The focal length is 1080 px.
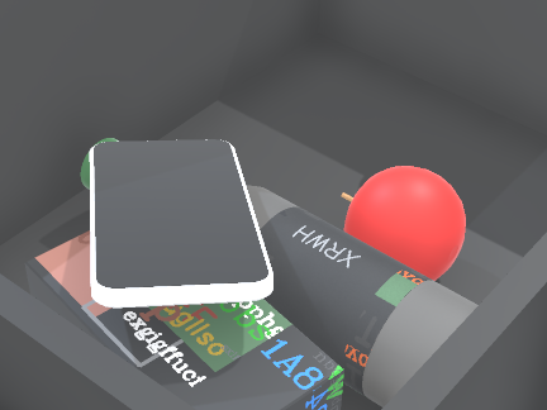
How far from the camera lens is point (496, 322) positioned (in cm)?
30.6

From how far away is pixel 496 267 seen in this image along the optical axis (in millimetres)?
560

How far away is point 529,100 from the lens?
0.64 meters

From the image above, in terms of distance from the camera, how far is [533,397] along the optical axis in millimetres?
375

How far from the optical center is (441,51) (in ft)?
2.18

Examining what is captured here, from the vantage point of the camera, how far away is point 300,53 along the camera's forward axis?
0.71 metres

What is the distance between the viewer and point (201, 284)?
0.40 meters

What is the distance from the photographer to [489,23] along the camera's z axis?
0.63 m
